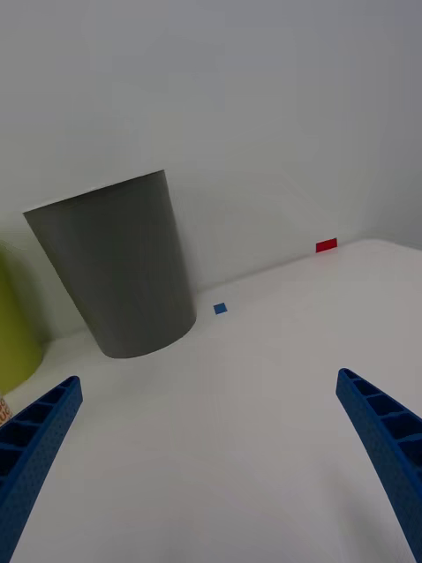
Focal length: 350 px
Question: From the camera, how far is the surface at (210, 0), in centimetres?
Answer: 51.5

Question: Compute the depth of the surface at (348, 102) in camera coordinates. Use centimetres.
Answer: 59.5

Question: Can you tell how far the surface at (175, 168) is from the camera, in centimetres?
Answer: 58.7

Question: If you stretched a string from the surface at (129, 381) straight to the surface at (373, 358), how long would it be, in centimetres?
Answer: 27.9

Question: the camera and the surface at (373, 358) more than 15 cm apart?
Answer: yep

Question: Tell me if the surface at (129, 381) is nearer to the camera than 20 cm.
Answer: nope

